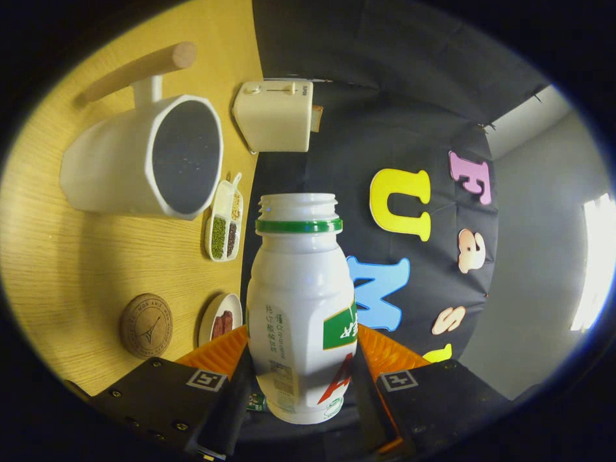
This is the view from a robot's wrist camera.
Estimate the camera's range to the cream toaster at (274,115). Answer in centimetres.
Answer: approximately 39.1 centimetres
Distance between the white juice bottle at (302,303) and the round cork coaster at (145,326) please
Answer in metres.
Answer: approximately 0.230 metres
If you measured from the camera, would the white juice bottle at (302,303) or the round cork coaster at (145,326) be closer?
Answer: the white juice bottle
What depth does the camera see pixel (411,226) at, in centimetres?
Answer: approximately 81.0 centimetres
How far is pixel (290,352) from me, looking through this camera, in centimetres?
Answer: approximately 8.2 centimetres
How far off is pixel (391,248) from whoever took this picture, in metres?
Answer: approximately 0.789 metres
